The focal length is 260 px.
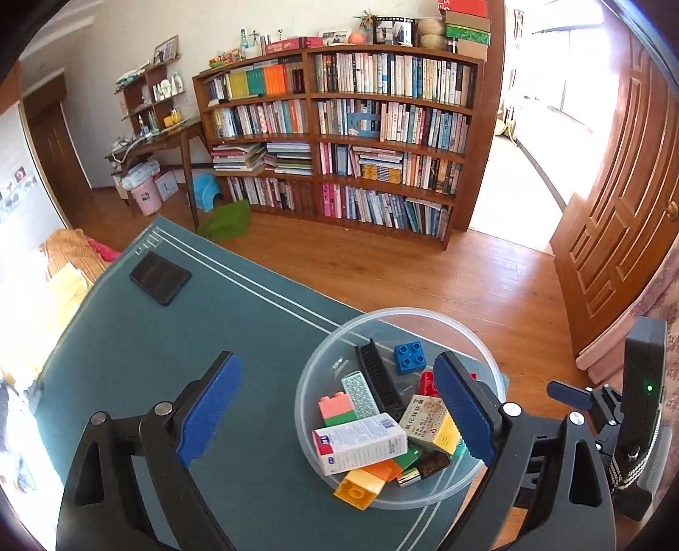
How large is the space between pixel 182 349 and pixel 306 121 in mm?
1336

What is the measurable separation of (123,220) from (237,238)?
167.8 cm

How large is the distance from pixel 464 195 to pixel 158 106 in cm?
232.6

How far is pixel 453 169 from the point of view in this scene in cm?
113.6

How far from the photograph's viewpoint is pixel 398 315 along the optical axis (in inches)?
11.71

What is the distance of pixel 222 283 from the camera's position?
0.395 metres

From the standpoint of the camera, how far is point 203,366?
305 millimetres

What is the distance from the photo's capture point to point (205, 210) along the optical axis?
6.030 ft

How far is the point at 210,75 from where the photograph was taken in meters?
1.110

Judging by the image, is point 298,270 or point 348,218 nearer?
point 298,270

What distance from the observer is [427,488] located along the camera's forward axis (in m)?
0.195

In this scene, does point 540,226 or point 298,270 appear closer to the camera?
point 298,270

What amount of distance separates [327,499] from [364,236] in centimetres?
145.4

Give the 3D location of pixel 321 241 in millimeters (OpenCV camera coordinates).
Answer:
(-81, -251, 1544)

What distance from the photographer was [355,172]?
137.0 centimetres

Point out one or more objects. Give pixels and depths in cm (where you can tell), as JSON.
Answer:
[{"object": "black phone", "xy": [160, 278], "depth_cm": 40.3}, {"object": "green mat", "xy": [149, 339], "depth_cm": 33.2}, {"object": "clear plastic bowl", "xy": [323, 365]}, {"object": "white box", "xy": [359, 443], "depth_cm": 18.2}, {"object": "black comb", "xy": [378, 377], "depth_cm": 26.0}]

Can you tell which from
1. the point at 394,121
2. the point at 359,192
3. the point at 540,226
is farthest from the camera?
the point at 540,226

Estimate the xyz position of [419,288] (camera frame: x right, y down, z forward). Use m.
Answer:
(0.428, 0.023, 1.269)
